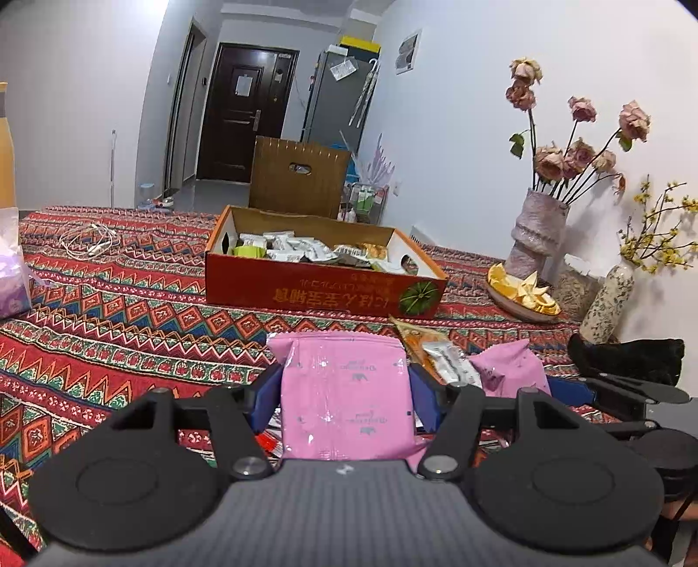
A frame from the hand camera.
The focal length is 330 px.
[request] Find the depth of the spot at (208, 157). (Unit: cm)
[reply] about 413.2cm
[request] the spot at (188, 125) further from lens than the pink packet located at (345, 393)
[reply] yes
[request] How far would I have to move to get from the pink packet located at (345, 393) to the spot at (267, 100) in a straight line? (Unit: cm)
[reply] about 483.7cm
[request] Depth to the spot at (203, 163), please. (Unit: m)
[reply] about 4.151m
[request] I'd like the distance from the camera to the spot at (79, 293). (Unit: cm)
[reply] about 31.7cm
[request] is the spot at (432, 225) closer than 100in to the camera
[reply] yes
